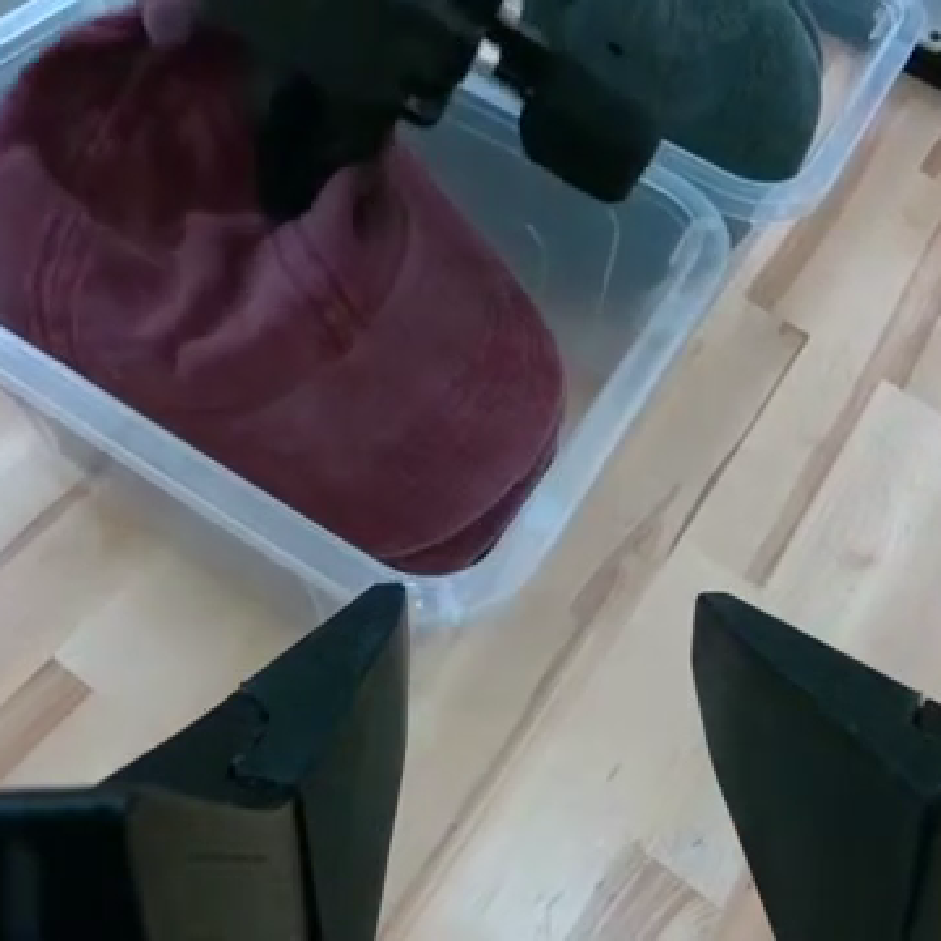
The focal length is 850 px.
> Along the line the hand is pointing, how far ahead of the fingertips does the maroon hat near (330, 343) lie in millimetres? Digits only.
199
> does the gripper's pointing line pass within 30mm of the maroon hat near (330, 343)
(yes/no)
no
